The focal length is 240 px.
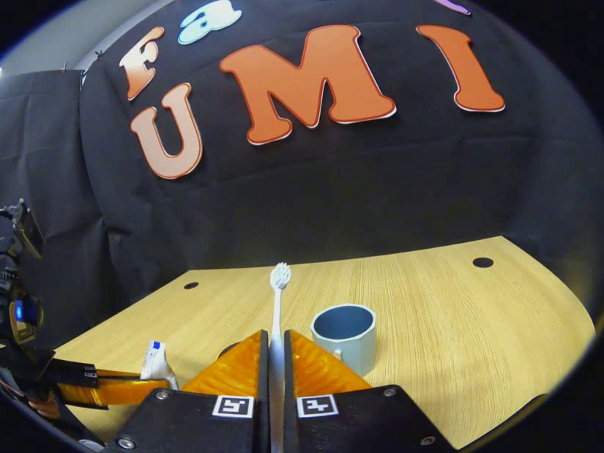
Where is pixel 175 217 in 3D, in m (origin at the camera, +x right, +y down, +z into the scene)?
(-0.405, -0.035, 0.677)

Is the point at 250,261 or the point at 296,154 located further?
the point at 250,261

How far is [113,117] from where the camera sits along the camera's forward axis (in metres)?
0.52

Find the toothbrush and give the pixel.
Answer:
(277, 321)

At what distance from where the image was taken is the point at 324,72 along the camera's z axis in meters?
0.40

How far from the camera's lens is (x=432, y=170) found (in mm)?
467

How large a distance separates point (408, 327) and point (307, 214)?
388mm

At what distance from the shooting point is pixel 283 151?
1.713 ft

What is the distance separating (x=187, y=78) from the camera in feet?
1.47

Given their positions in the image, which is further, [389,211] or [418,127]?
[389,211]

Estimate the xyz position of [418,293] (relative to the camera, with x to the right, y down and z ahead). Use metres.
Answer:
(0.226, 0.141, 0.393)

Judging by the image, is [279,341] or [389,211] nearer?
[279,341]

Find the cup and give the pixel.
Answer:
[344,336]

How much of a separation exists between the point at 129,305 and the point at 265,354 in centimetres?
83.4

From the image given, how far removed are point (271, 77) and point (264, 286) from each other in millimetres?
573

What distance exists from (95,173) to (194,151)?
0.39 metres

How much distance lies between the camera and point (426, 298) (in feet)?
1.21

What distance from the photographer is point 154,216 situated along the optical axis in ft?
2.14

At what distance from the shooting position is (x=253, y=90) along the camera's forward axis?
0.45m
